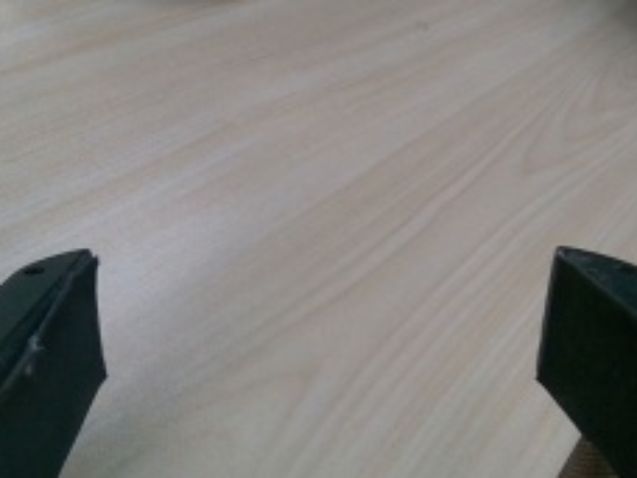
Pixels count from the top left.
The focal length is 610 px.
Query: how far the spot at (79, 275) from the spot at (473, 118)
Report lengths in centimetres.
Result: 20.9 centimetres
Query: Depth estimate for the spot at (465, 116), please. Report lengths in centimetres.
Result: 25.9 centimetres or so.
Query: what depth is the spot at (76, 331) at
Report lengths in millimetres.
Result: The camera is 85 millimetres from the spot at (76, 331).
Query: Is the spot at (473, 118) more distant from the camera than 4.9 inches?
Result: Yes
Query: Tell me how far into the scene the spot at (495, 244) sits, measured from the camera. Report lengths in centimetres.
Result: The spot at (495, 244) sits about 22.5 centimetres away.
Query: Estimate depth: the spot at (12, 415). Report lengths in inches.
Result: Looks like 2.6 inches.
